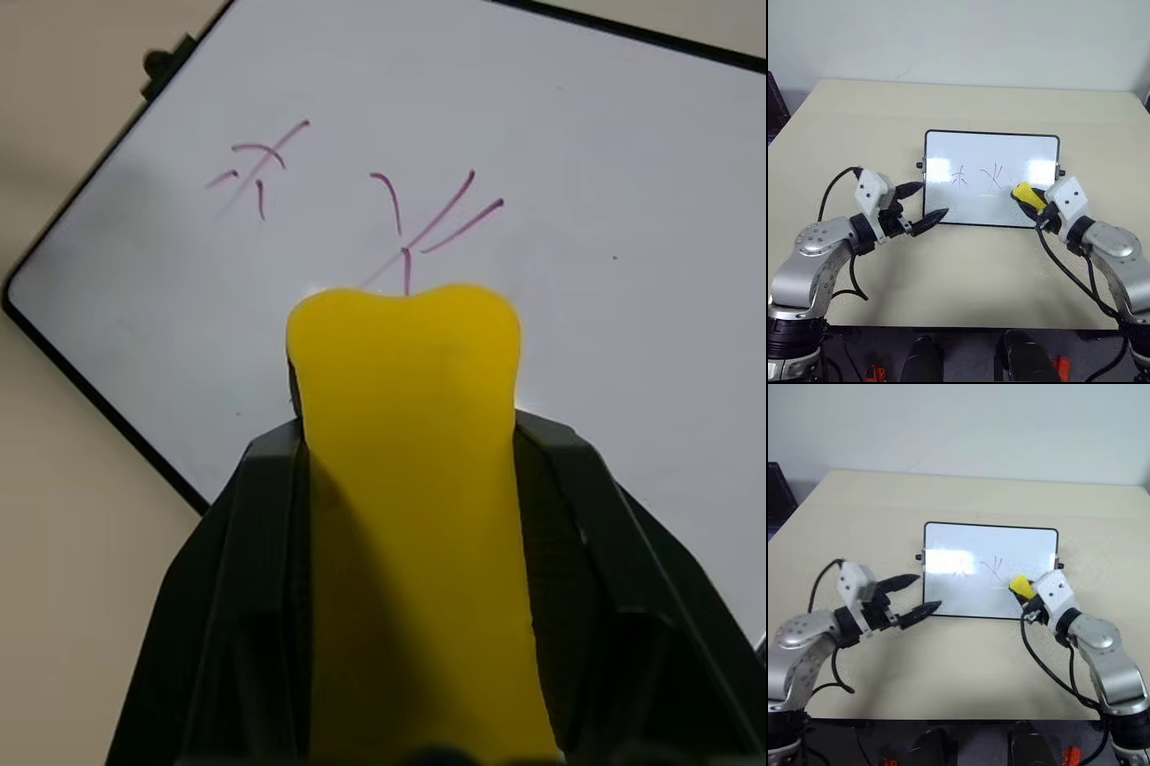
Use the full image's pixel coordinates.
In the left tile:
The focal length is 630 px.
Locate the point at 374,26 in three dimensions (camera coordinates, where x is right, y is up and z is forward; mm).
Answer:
(-3, 129, 227)

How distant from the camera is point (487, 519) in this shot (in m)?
0.087

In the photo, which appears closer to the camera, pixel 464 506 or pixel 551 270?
pixel 464 506

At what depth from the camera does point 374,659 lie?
0.270ft

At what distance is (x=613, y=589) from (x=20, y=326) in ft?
0.822

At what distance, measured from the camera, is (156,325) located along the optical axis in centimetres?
22.1

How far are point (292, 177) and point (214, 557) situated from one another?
17.7 cm

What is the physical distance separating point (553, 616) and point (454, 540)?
16 mm

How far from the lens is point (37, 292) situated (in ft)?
0.803

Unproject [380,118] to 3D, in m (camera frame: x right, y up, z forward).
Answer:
(-0.001, 0.090, 0.214)

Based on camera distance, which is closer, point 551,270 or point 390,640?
point 390,640

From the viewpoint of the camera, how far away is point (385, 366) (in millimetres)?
93

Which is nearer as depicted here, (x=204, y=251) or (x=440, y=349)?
(x=440, y=349)

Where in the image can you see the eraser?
(412,464)

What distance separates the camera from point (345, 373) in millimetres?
92

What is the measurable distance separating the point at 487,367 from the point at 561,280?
3.76 inches

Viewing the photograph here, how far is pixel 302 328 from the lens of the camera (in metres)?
0.094

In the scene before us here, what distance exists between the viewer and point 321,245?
208 millimetres
